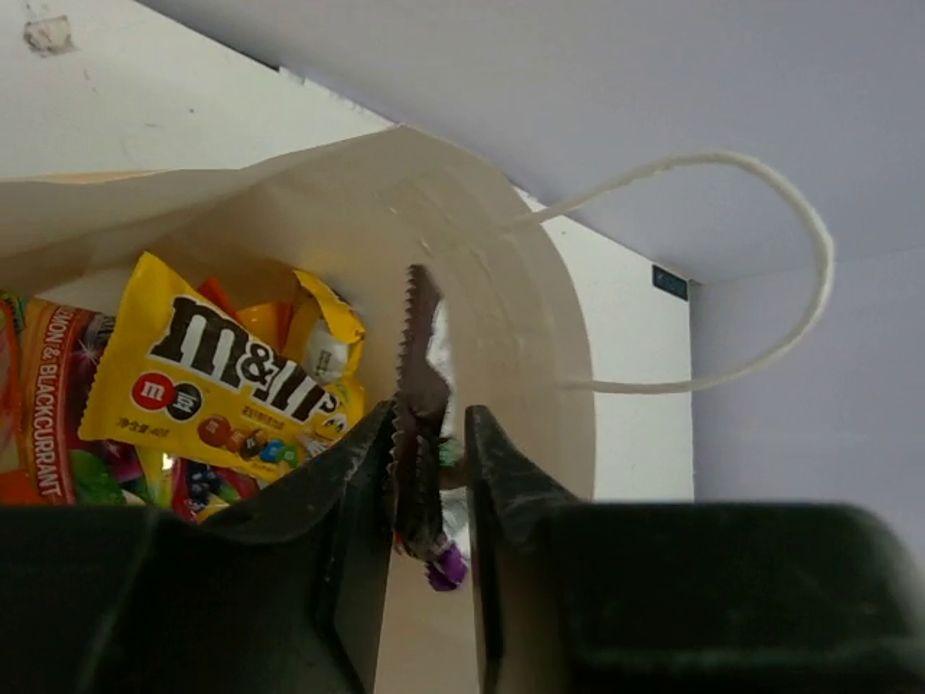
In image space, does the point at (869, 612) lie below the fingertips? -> Yes
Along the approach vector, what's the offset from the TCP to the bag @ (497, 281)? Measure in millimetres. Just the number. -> 90
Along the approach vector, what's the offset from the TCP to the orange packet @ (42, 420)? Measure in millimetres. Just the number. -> 13
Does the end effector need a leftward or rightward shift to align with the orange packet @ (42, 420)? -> left
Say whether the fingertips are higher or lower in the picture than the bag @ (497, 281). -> Lower
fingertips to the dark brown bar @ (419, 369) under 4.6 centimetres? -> Yes
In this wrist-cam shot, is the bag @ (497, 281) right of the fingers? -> Yes
